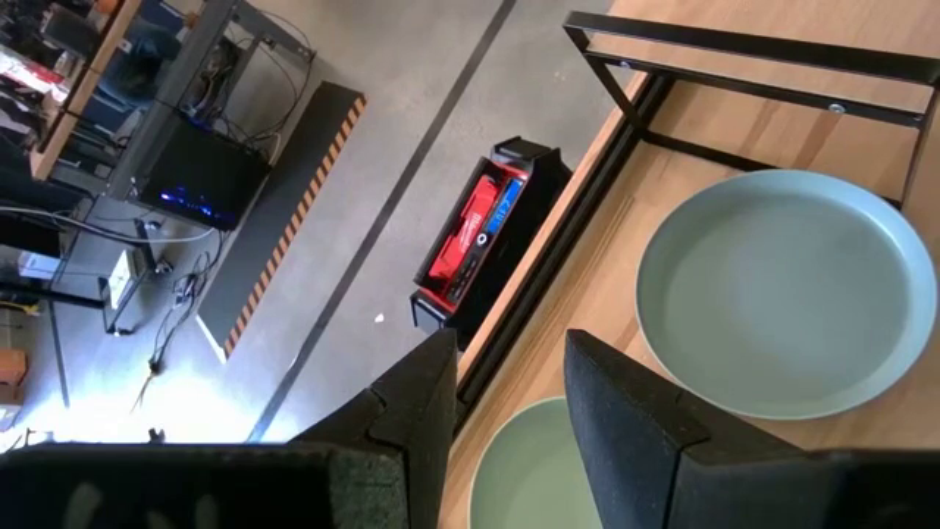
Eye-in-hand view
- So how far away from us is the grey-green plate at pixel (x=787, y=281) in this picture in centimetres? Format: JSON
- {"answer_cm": 35.8}
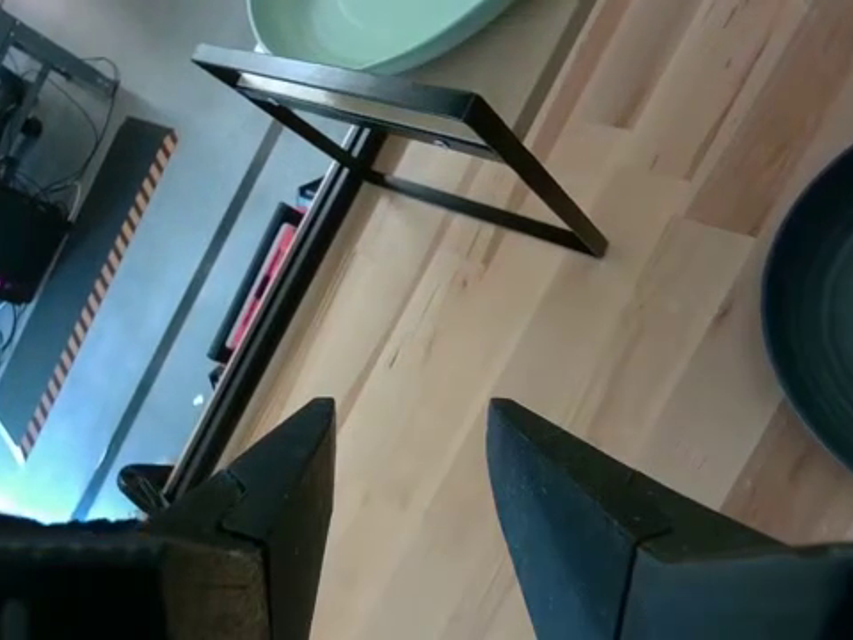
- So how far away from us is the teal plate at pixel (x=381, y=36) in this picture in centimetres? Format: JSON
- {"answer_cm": 29.1}
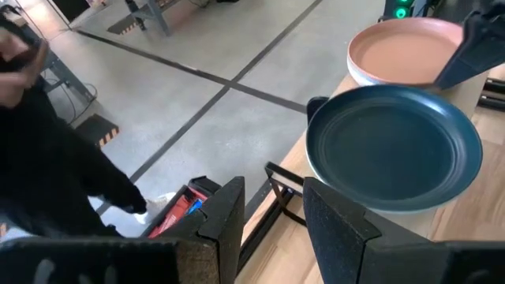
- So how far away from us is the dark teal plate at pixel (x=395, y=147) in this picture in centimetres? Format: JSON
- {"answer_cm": 33.4}
